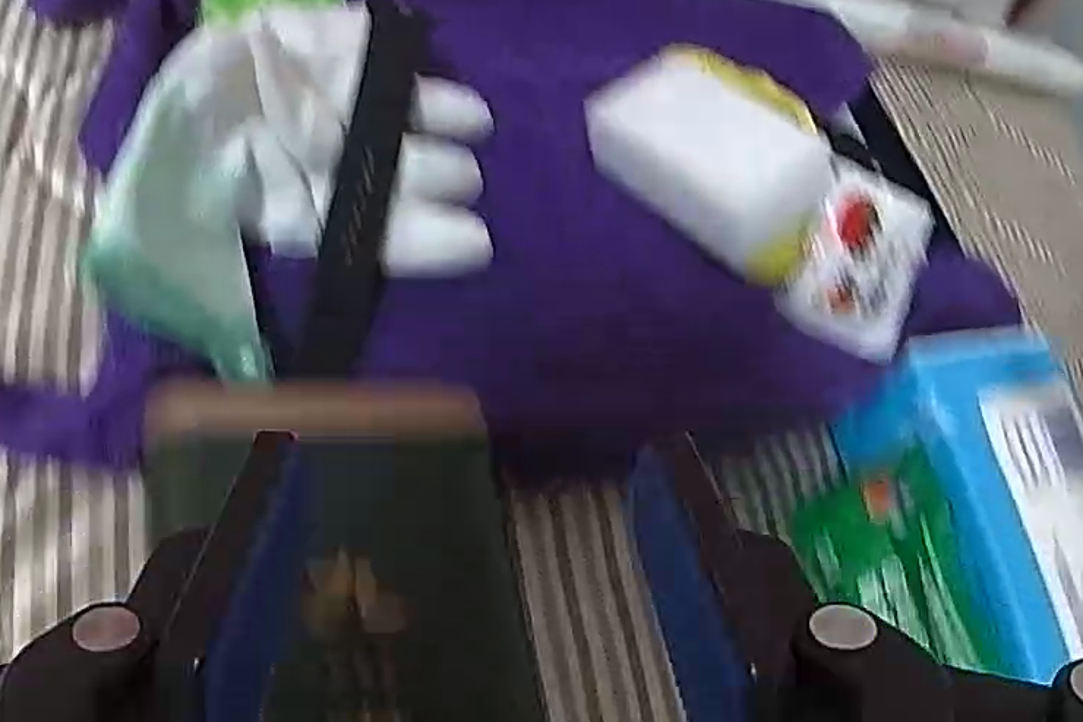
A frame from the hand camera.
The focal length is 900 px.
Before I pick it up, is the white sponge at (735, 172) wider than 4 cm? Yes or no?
Yes.
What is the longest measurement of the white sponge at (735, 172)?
9.1 cm.
